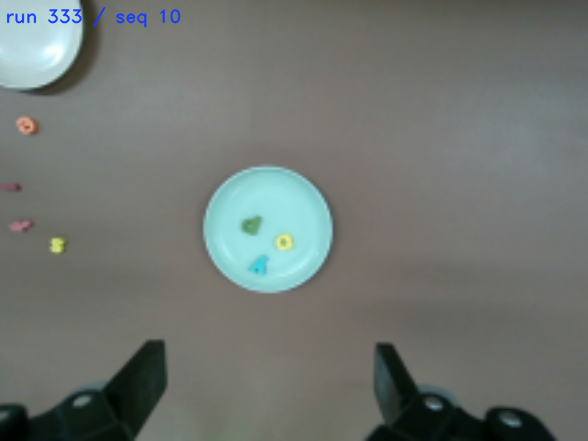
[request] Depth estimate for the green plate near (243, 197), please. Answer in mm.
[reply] 563 mm.
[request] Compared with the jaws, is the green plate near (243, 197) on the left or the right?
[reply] Left.
